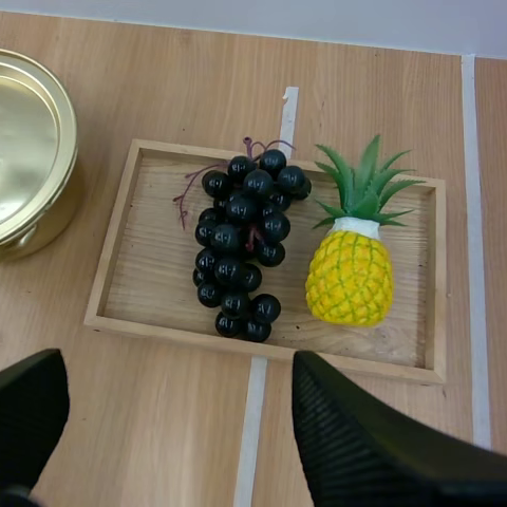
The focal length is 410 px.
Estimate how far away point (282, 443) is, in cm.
29.7
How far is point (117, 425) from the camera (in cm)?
30.5
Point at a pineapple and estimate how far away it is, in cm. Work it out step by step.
Position in the image: (351, 279)
Endpoints: (355, 324), (370, 143)
Apparent size = √((370 - 355)² + (324 - 143)²) = 182 px
Actual size ≈ 12.3 cm
Distance from the camera = focal length × actual size / apparent size = 410 × 12.3 / 182 = 27.7 cm
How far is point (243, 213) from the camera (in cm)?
28.8
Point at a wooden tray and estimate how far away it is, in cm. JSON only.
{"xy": [144, 296], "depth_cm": 32.5}
